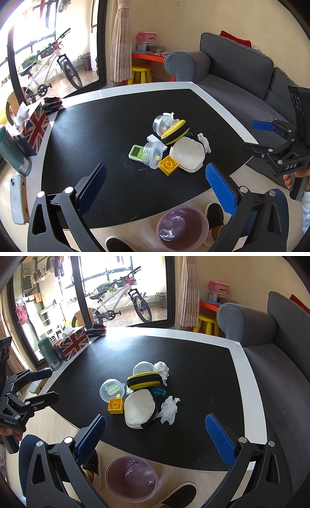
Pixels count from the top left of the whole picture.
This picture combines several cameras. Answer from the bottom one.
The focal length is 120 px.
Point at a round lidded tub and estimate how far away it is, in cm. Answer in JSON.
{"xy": [144, 368], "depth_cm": 29.5}
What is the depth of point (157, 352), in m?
0.415
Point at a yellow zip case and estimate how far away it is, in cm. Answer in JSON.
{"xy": [144, 380], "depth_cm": 24.0}
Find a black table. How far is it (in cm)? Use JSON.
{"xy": [203, 372], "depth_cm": 33.4}
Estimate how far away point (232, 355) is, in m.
0.385
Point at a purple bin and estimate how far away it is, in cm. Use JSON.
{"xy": [132, 478], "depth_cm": 45.4}
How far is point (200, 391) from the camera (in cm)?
28.9
